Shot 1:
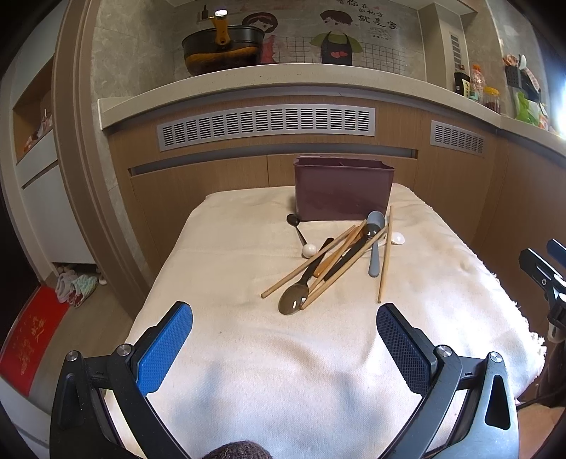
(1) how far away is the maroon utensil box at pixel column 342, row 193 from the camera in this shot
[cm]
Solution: Maybe 37.0 cm.
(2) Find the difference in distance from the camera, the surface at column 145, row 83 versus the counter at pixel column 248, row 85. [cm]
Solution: The surface at column 145, row 83 is 16.4 cm farther back.
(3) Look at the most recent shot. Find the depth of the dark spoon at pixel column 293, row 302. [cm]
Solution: I'd estimate 24.3 cm.
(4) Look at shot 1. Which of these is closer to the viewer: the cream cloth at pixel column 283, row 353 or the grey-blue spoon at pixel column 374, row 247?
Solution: Pretty sure it's the cream cloth.
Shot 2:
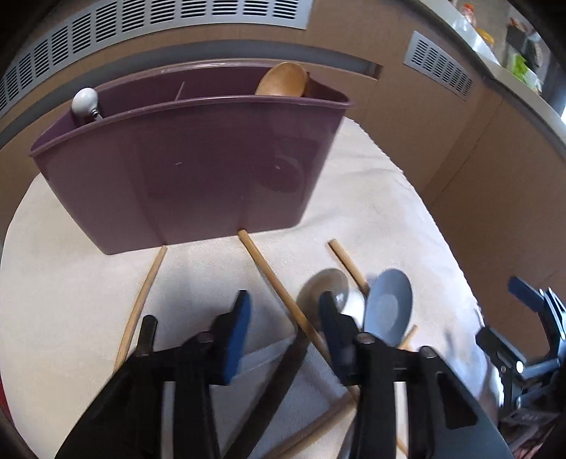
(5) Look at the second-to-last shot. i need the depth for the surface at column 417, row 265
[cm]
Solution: Roughly 28.3 cm.
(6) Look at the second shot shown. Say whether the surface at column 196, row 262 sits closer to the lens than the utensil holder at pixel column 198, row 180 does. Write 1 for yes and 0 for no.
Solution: 0
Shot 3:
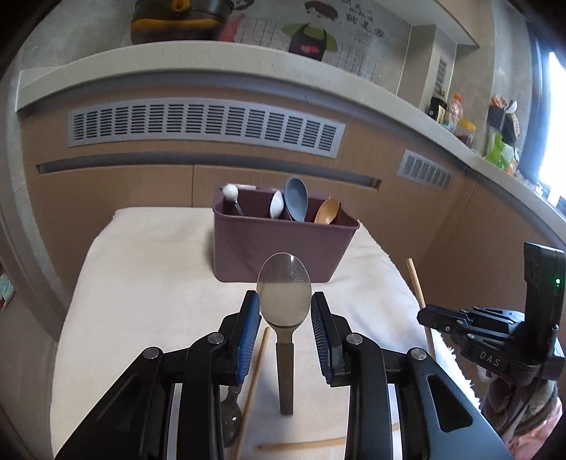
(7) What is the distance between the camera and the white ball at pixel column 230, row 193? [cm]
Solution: 26.7 cm, roughly.
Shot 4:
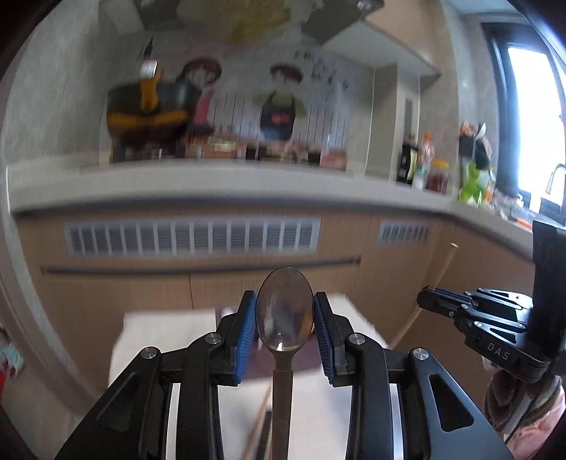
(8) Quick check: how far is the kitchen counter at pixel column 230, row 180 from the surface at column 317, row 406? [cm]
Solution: Around 41.9 cm.
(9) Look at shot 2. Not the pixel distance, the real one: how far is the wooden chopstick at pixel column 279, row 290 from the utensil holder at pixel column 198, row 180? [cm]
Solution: I'd say 8.4 cm.
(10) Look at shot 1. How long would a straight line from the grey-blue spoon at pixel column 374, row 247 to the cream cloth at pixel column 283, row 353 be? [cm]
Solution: Straight line: 21.3 cm.
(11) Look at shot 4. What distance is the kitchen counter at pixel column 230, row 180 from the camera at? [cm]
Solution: Around 37.0 cm.
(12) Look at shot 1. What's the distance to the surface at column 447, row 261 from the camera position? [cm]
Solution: It's 27.8 cm away.
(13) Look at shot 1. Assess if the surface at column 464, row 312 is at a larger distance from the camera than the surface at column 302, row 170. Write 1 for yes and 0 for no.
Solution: 0
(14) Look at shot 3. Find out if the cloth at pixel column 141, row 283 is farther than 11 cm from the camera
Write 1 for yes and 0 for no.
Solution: 1
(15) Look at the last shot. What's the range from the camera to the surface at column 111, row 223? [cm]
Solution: 33.3 cm or so.
